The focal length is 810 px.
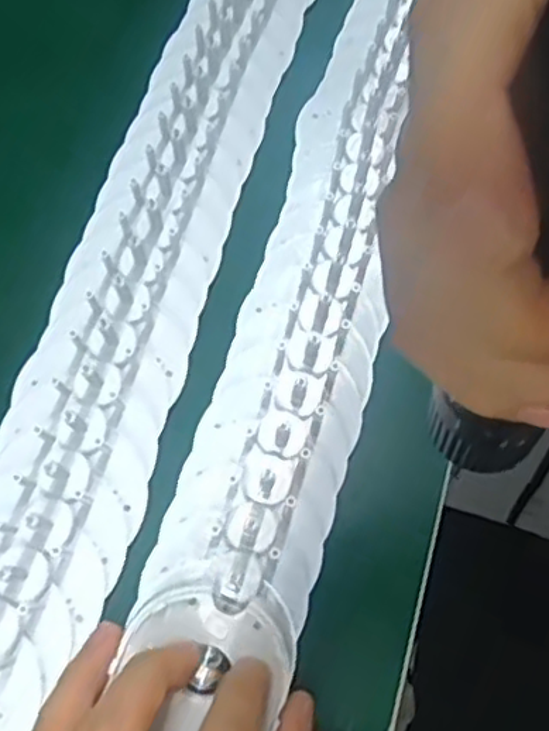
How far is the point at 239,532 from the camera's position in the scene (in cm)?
31.9

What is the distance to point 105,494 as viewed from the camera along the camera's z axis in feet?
1.06

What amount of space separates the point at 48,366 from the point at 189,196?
0.10 metres

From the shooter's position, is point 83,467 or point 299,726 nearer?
point 299,726

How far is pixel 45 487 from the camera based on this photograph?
318 millimetres

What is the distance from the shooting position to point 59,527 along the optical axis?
315 mm

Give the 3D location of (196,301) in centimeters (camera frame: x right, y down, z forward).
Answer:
(-3.5, -2.9, 36.6)

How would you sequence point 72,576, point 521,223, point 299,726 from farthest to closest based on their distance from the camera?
point 72,576 → point 299,726 → point 521,223

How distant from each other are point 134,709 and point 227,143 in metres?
0.27

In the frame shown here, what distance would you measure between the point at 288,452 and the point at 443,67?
23.0 centimetres

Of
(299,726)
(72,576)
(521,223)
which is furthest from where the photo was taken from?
(72,576)

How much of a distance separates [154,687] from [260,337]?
0.16 m

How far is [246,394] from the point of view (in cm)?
34.7

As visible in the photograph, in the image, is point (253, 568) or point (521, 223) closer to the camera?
point (521, 223)

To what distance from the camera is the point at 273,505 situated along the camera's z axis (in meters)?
0.32

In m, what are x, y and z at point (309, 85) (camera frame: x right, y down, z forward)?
(0.019, -0.149, 0.422)

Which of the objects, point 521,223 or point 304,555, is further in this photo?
point 304,555

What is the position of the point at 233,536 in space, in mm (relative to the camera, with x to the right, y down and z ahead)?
(-15, 66, 319)

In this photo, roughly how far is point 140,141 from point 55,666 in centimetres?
23.0

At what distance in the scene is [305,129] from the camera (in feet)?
1.36

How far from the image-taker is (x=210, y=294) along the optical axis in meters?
0.37

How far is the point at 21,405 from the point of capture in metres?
0.34

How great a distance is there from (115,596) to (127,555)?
0.02 meters
